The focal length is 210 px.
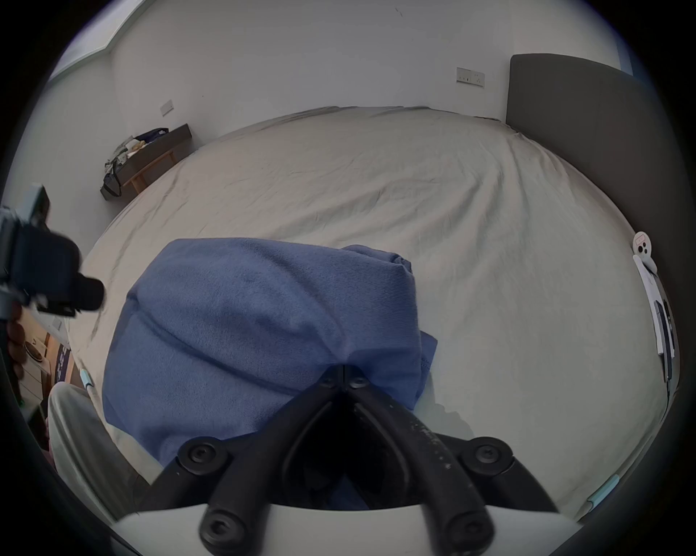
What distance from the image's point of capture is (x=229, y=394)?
9.9 centimetres

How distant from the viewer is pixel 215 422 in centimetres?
8.9

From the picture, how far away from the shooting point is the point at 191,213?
0.295 m

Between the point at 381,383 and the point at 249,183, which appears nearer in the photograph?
the point at 381,383

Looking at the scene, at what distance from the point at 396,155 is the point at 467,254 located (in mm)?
258

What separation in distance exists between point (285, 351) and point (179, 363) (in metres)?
0.083

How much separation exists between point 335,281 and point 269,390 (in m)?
0.077

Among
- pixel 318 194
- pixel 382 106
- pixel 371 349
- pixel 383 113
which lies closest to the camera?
pixel 371 349

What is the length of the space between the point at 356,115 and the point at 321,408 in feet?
3.168

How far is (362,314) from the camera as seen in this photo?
95 millimetres

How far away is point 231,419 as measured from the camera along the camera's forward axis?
0.092 m

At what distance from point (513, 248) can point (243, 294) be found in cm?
24.0

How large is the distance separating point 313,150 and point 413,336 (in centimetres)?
44.4

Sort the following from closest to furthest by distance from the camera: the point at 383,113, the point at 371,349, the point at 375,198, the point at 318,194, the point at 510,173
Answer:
1. the point at 371,349
2. the point at 375,198
3. the point at 318,194
4. the point at 510,173
5. the point at 383,113

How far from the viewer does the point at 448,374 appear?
0.112 m

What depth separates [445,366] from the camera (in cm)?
11.6

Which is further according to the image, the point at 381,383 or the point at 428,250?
the point at 428,250

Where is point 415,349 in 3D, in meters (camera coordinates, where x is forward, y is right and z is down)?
(0.092, 0.032, 0.034)

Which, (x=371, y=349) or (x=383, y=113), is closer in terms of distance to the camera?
(x=371, y=349)

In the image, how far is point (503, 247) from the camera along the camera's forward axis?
170 mm

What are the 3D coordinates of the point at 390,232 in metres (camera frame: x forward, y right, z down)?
(0.194, 0.041, -0.045)

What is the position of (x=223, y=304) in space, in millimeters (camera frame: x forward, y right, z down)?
(100, -69, 14)

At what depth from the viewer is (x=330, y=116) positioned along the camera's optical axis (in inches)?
28.72
